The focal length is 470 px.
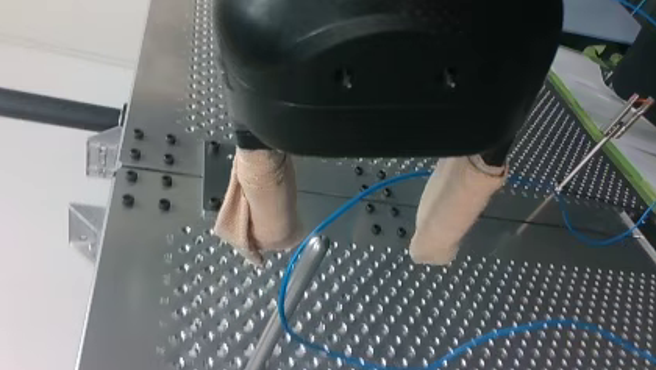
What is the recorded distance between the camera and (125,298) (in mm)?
351

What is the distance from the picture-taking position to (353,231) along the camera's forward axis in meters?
0.49

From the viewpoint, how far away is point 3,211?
40.1cm

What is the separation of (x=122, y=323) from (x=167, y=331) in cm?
3.1

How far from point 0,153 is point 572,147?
0.83 metres

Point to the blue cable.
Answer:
(469, 344)

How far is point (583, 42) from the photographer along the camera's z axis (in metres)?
1.31

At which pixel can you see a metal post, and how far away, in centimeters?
(299, 272), 25.5 centimeters

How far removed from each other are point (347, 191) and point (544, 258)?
0.841 ft

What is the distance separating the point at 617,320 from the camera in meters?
0.53

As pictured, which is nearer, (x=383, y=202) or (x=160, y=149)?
(x=160, y=149)

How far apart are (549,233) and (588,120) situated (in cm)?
44.7

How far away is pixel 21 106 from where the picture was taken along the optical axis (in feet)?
1.64

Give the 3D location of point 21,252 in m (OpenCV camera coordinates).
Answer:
(-0.239, 0.052, 0.372)

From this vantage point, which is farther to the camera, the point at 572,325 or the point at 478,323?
the point at 572,325

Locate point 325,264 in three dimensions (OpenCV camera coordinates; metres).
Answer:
(-0.002, 0.075, 0.444)

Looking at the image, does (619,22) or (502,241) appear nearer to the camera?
(502,241)

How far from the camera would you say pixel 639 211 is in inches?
29.47

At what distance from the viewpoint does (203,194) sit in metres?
0.45
